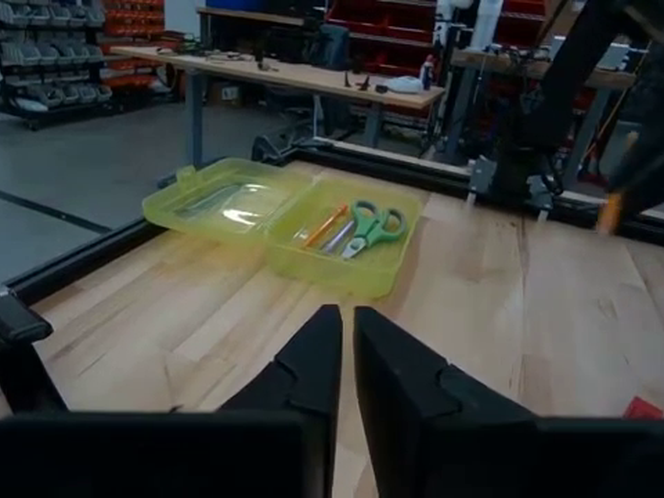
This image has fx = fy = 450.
[request] Next: the spot at pixel (40,96) or the spot at pixel (173,24), which is closer to the camera?
(1) the spot at pixel (40,96)
(2) the spot at pixel (173,24)
[reply] 1
[request] I'd like to know which is nearer the camera: the spot at pixel (454,255) or the spot at pixel (358,47).
(1) the spot at pixel (454,255)
(2) the spot at pixel (358,47)
[reply] 1
[request] What's the depth to the spot at pixel (184,127)?
(1) 3.93 m
(2) 5.67 m
(3) 2.72 m
[reply] 1
[request] Distance from camera: which is greater, the spot at pixel (56,354) or the spot at pixel (303,111)?
(1) the spot at pixel (303,111)
(2) the spot at pixel (56,354)
[reply] 1
